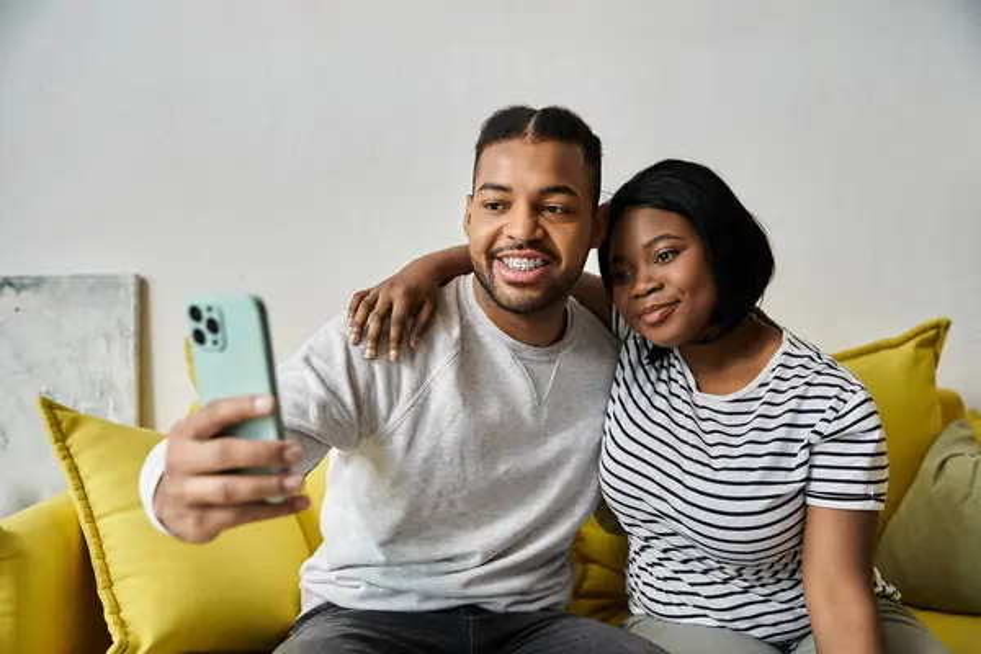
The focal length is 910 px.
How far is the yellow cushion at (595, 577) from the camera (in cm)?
163.0
